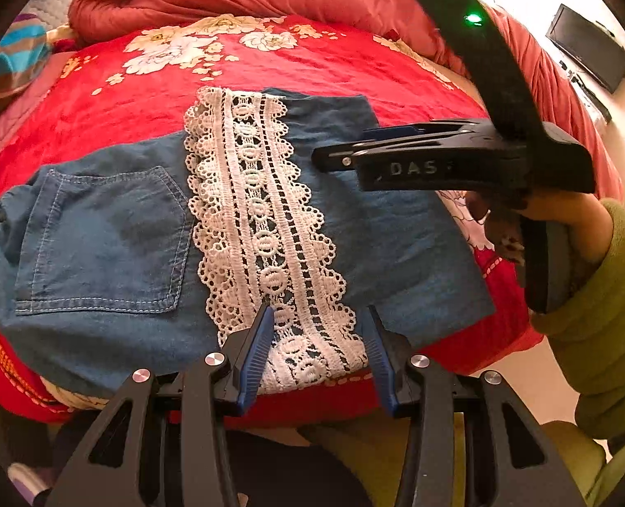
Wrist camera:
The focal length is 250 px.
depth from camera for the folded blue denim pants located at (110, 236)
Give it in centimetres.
11.6 cm
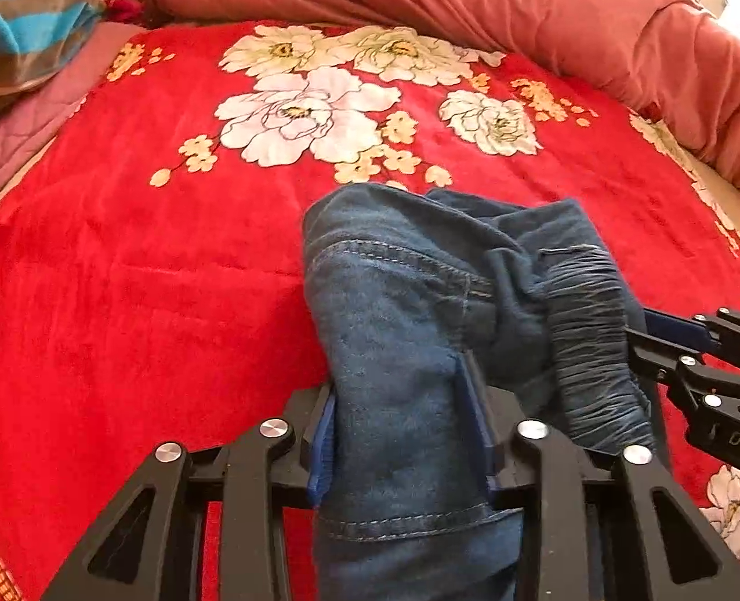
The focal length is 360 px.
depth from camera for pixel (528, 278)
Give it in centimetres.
13.2 cm
